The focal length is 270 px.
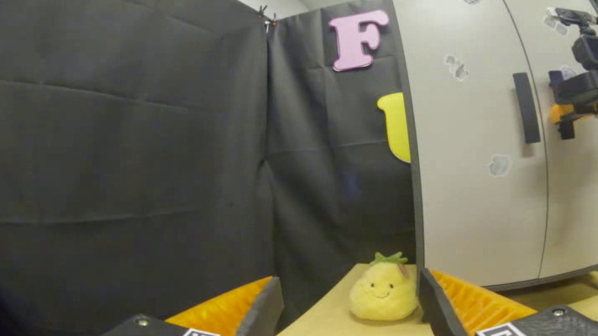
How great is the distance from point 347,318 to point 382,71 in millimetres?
1032

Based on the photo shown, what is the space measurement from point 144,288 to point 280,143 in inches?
33.53

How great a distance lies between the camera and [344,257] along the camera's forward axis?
1123mm

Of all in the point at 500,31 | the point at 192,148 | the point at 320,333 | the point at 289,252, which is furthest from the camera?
the point at 289,252

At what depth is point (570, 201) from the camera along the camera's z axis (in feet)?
1.009

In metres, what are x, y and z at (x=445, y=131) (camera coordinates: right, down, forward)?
(0.265, -0.073, 0.432)

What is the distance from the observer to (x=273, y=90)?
3.858ft

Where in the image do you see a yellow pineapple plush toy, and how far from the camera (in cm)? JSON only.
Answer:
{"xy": [384, 287], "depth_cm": 61.4}

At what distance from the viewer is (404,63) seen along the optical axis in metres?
0.456

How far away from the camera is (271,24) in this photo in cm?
118.8

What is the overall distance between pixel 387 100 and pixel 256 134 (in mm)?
566

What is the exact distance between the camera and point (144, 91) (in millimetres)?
708

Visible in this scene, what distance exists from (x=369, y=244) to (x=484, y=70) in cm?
90.5

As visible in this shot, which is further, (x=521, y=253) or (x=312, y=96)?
(x=312, y=96)

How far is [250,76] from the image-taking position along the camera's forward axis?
1.120 metres

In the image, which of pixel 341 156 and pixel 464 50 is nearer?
pixel 464 50

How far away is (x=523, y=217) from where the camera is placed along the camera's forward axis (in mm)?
366

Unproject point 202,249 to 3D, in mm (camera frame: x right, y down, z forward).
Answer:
(-338, 318, 847)
